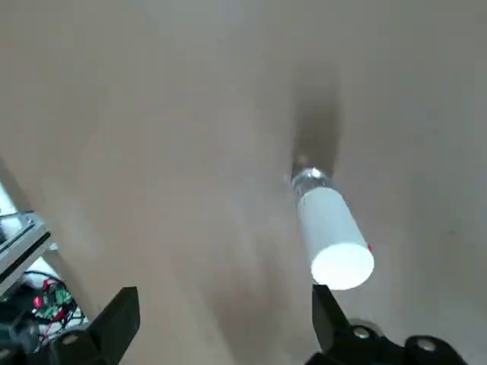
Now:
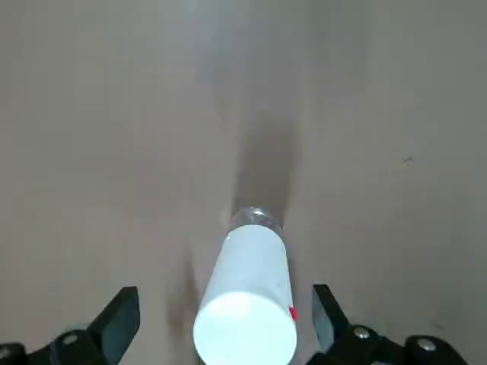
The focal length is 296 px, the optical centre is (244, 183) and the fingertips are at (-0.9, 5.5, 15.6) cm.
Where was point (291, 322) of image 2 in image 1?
[370, 253]
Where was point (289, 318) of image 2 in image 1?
[368, 250]
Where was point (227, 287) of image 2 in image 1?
[325, 243]
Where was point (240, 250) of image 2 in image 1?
[318, 211]
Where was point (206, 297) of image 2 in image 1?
[311, 253]
